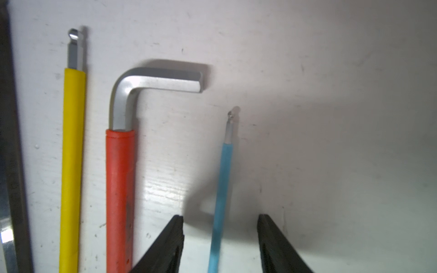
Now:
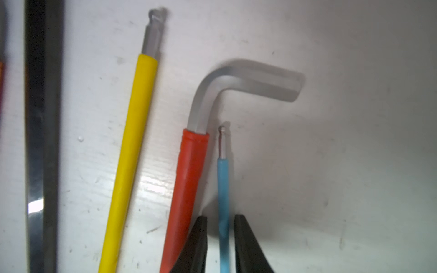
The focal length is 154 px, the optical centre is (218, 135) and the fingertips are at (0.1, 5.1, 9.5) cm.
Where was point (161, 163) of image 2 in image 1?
[102, 162]
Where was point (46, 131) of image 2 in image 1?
[6, 142]
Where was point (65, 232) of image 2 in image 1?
[35, 229]
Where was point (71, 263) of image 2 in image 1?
[43, 256]
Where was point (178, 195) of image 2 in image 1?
[109, 188]
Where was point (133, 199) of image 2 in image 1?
[84, 196]
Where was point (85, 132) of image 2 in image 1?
[39, 140]
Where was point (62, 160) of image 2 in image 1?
[25, 166]
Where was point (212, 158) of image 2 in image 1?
[145, 154]
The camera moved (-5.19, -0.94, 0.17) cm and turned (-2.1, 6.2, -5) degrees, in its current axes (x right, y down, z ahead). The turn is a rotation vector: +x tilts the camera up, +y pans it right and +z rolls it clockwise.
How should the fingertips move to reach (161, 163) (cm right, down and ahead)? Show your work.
Match in image 1: (102, 162)
Lens distortion: small
Without the rotation = (102, 162) rotated by (2.1, -6.2, 5) degrees = (72, 147)
Parallax in x = 72 - 161 = -89 px
Pixels from centre = 72 - 218 = -146 px
Depth = (focal length * move right - pixels from centre * move ahead) / parallax = (154 * (-5.19) - (-146) * 0.17) / (-89) = (-799.26 - (-24.82)) / (-89) = -774.44 / (-89) = 8.7 cm
Right of the camera = (x - centre x) * depth / focal length = (161 - 218) * 8.7 / 154 = -3.2 cm
Down from the camera = (y - centre y) * depth / focal length = (163 - 135) * 8.7 / 154 = 1.6 cm
Offset = (right, down, depth) - fingertips = (-3.2, 1.6, 8.7) - (0.1, 5.1, 9.5) = (-3.3, -3.5, -0.8) cm
Would the fingertips close on that exact spot? no
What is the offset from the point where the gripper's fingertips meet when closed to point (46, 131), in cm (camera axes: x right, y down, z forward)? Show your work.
Match in image 1: (6, 142)
Lens distortion: small
Without the rotation = (6, 142) rotated by (2.1, -6.2, 5) degrees = (-51, 114)
Parallax in x = -51 - 46 = -97 px
Pixels from centre = -51 - 218 = -269 px
Depth = (focal length * move right - pixels from centre * move ahead) / parallax = (154 * (-5.19) - (-269) * 0.17) / (-97) = (-799.26 - (-45.73)) / (-97) = -753.53 / (-97) = 7.8 cm
Right of the camera ~ -8.8 cm
Down from the camera ~ -0.1 cm
Offset = (right, down, depth) - fingertips = (-8.8, -0.1, 7.8) - (0.1, 5.1, 9.5) = (-8.9, -5.2, -1.7) cm
Would the fingertips close on that exact spot? no
